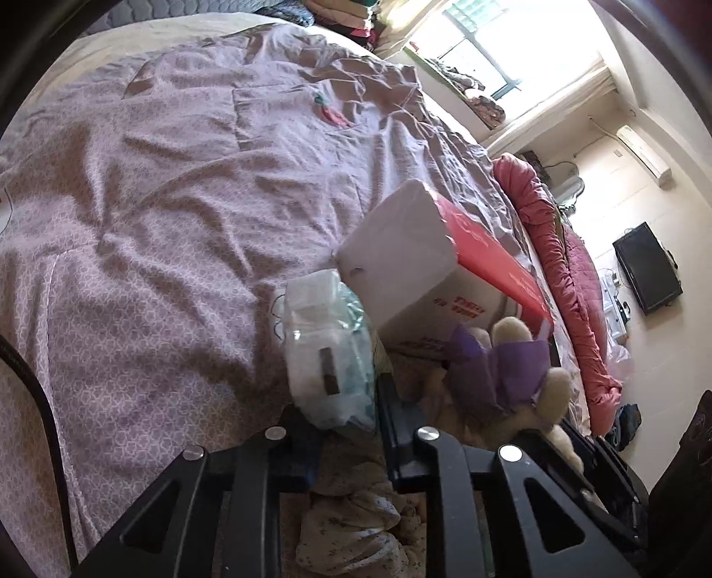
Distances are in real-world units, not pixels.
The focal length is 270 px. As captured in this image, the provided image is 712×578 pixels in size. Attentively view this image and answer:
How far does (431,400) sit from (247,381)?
98 millimetres

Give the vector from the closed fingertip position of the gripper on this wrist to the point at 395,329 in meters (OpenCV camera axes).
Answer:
(0.022, -0.025, 0.013)

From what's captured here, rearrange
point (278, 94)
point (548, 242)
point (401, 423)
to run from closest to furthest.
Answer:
point (401, 423)
point (278, 94)
point (548, 242)

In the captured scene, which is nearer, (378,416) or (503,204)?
(378,416)

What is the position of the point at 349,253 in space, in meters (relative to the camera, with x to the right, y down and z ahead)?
(-0.003, -0.038, 0.175)

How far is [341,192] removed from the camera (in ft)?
0.699

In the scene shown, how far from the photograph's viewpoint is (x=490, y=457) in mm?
68

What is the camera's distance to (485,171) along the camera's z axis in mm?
654

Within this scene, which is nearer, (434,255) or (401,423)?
(401,423)

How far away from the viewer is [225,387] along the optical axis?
0.096 meters

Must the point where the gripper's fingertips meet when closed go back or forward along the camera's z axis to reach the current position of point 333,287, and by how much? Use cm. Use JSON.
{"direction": "back", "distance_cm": 3.4}

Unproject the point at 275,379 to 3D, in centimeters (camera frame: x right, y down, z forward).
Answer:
(-3.4, 2.9, 11.2)

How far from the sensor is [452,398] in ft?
0.439

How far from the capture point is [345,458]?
104 millimetres

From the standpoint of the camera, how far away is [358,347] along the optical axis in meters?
0.084

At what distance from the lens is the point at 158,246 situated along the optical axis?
10.0 centimetres

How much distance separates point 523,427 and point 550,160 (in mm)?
3844

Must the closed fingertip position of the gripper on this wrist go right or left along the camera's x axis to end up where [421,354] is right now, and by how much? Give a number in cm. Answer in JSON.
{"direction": "right", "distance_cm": 4.4}

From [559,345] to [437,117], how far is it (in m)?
0.731

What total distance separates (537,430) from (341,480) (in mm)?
90

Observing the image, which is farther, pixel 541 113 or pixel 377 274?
pixel 541 113

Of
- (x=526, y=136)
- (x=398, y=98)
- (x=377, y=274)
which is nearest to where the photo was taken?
(x=377, y=274)

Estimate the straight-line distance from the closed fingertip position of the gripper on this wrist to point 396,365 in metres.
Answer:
0.045

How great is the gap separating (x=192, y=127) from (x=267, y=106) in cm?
9.9

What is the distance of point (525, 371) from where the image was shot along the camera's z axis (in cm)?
10.3

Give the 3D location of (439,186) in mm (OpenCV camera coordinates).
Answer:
(136, -198, 385)

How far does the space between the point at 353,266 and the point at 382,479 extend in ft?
0.398
